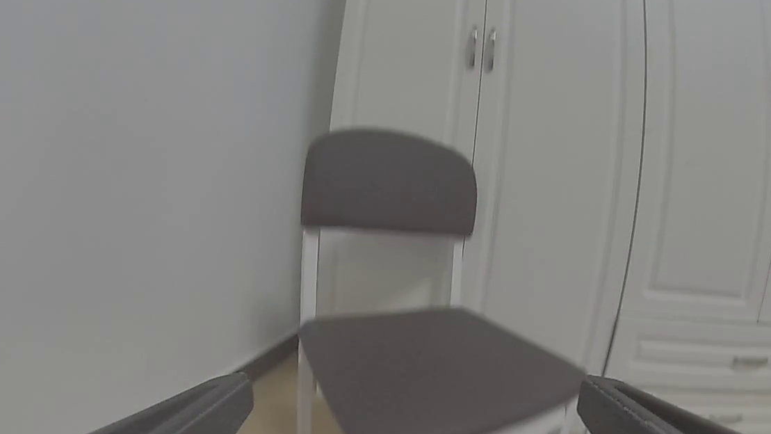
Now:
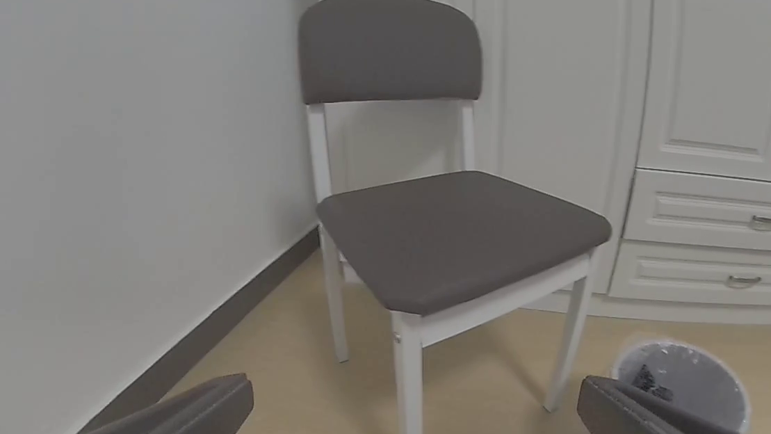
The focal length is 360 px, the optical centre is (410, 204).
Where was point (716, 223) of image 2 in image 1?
[696, 365]
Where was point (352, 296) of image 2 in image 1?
[322, 417]
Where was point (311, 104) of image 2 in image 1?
[308, 228]
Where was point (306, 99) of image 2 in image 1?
[303, 222]
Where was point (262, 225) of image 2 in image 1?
[242, 328]
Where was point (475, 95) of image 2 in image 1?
[467, 234]
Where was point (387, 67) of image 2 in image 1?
[386, 203]
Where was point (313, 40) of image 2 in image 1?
[320, 170]
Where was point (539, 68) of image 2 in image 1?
[530, 213]
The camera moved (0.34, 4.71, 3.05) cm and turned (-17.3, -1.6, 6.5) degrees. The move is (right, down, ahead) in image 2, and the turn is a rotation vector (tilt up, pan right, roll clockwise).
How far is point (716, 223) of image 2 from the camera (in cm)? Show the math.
Same point in image 1: (696, 365)
Lens distortion: too large to triangulate
Estimated depth ≈ 73.2 cm
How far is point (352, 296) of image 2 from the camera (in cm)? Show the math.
Same point in image 1: (322, 417)
Lens distortion: too large to triangulate
Estimated depth ≈ 108.4 cm
